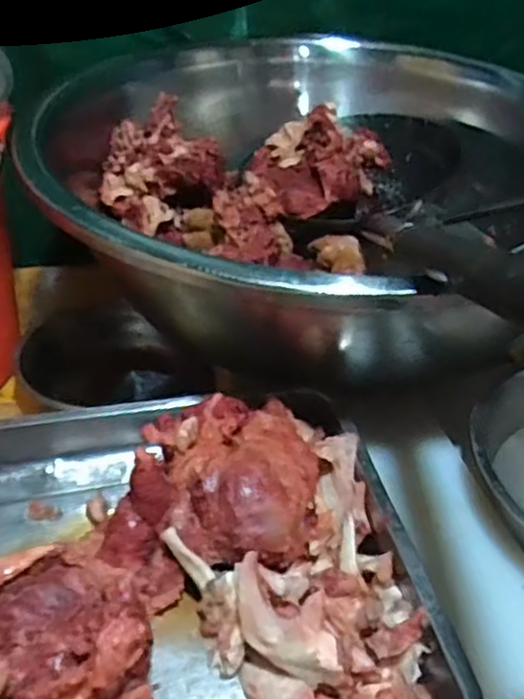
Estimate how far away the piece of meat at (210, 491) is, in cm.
53.2
